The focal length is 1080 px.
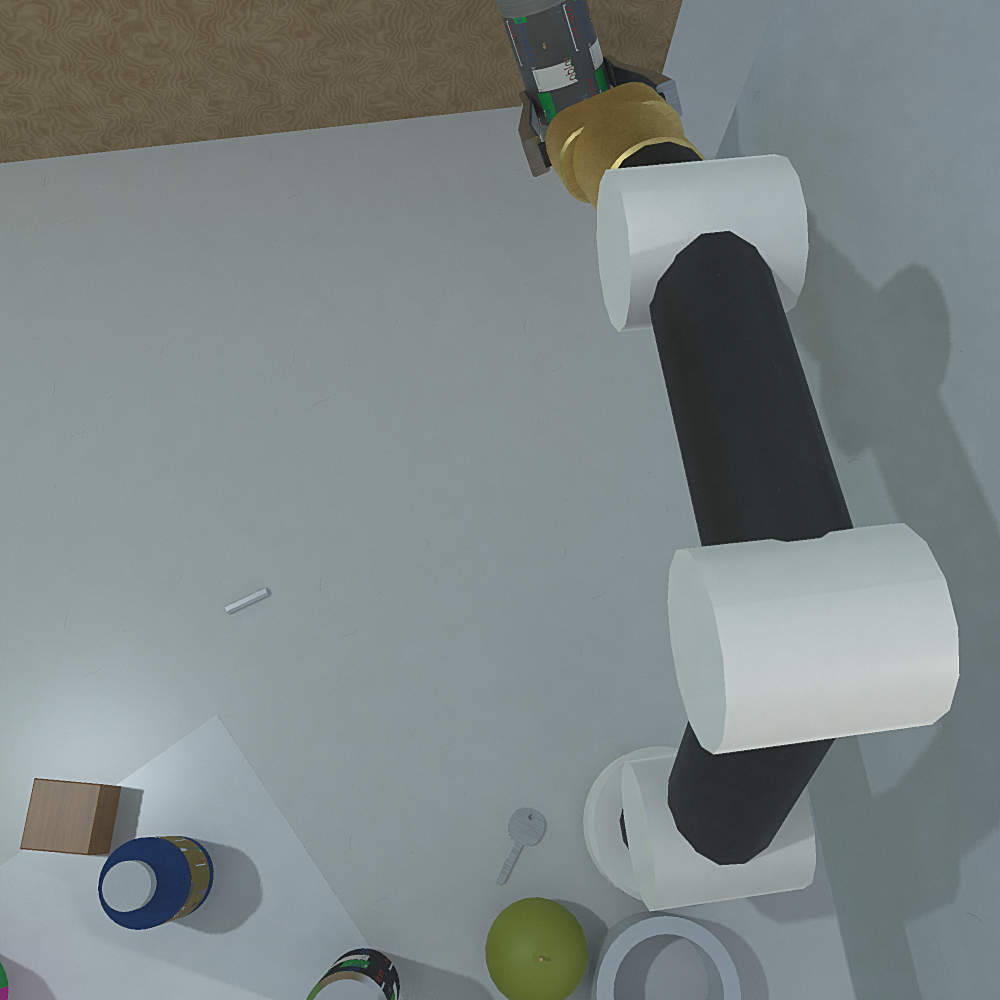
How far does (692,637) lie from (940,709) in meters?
0.098

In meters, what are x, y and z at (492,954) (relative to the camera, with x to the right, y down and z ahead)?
(-0.005, 0.310, 0.735)

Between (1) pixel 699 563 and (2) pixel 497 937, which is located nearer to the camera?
(1) pixel 699 563

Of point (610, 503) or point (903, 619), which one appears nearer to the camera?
point (903, 619)

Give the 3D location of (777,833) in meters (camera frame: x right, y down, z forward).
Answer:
(0.153, 0.183, 0.592)

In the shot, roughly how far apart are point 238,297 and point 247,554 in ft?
0.745

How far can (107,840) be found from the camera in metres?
0.781

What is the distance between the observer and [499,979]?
72.9 centimetres

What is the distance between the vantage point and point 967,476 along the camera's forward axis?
0.734 m

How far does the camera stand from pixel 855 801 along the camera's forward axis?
3.342 ft

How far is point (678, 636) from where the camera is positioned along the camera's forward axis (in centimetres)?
46.6

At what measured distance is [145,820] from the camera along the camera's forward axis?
2.613 feet

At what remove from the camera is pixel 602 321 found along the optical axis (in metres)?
0.930

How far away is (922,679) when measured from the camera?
0.408 meters

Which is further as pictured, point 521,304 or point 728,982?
point 521,304

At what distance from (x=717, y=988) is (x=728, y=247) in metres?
0.519

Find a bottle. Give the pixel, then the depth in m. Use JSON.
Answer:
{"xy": [555, 53], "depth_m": 0.774}

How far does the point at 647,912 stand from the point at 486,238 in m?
0.568
